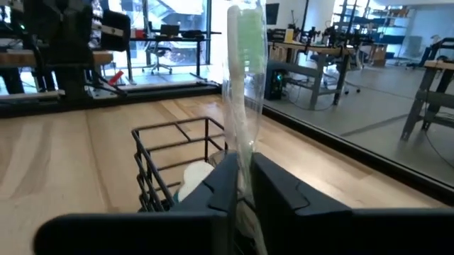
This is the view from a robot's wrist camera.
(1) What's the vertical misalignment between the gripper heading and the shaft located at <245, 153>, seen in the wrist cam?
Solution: up: 1.0 cm
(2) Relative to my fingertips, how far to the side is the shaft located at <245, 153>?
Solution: left: 0.2 cm
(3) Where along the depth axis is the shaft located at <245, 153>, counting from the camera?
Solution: 9.8 cm
